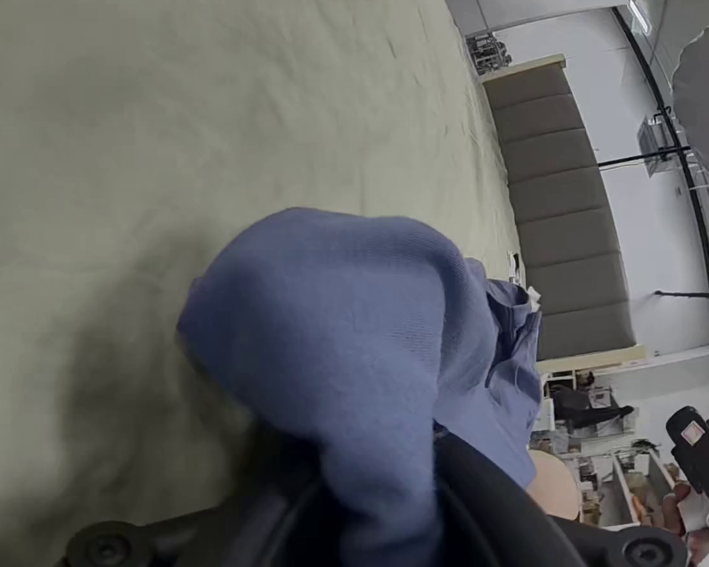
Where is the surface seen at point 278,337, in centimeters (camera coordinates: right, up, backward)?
(-1.6, -1.1, -7.4)

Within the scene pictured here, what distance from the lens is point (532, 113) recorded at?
117.2cm

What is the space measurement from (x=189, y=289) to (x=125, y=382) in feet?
0.086

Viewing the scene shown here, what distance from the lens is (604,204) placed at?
1022 mm

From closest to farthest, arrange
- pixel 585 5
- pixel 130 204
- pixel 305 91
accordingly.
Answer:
pixel 130 204 → pixel 305 91 → pixel 585 5

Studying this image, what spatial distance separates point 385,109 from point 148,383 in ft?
0.693

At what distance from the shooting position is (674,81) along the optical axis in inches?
40.64

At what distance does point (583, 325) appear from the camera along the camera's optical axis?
1029 millimetres

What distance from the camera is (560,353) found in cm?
106.3

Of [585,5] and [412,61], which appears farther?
[585,5]

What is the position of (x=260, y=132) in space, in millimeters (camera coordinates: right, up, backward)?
(-32, 49, -111)

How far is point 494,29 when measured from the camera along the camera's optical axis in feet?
7.474

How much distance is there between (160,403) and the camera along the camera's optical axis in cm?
7.1

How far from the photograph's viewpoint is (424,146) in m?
0.289

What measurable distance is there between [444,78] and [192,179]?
19.33 inches

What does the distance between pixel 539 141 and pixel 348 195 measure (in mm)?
1295

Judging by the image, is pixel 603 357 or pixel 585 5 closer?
pixel 603 357

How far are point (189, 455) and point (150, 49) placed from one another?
10.1 centimetres

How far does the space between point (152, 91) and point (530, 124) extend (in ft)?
4.653

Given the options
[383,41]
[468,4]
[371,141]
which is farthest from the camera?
[468,4]

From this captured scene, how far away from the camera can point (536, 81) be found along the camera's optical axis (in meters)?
1.172

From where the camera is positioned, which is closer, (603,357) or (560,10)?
(603,357)

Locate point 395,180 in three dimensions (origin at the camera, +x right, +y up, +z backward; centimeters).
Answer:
(2.5, 6.3, -21.4)
